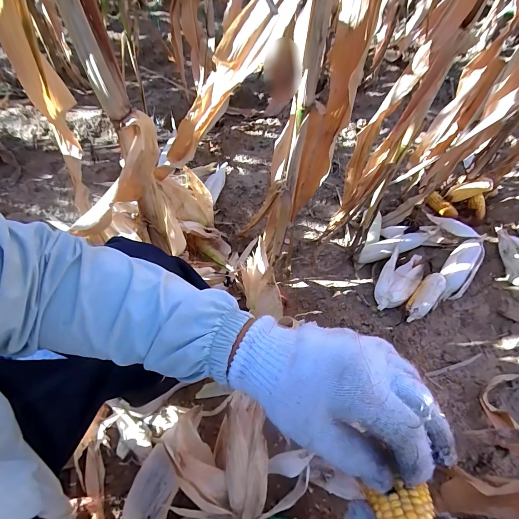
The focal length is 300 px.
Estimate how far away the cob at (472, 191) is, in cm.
112.6
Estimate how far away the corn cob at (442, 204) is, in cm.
111.8
